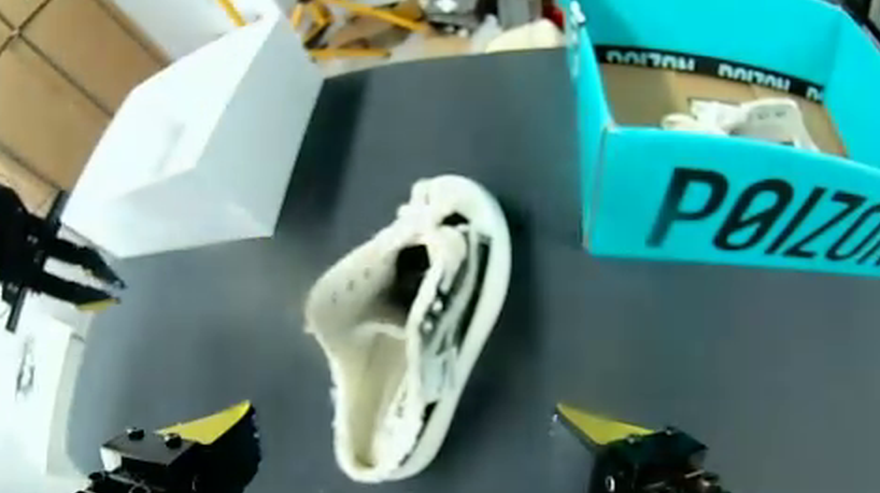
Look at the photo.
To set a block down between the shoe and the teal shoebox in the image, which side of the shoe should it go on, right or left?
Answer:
right
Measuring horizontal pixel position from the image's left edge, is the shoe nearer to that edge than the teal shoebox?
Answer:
yes
